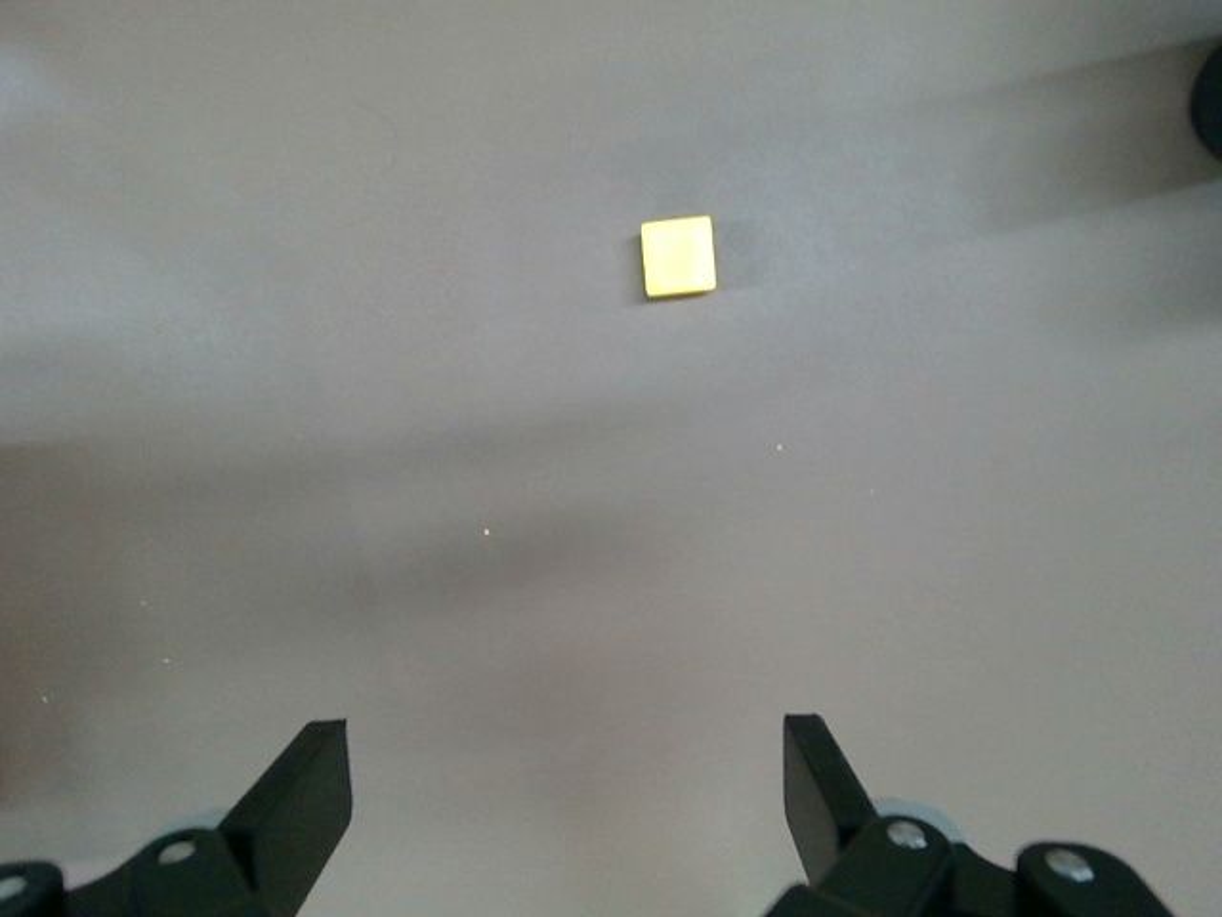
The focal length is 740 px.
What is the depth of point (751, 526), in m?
0.595
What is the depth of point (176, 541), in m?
0.626
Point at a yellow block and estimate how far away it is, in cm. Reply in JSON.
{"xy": [676, 247], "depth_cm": 52.5}
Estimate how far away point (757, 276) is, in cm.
56.2
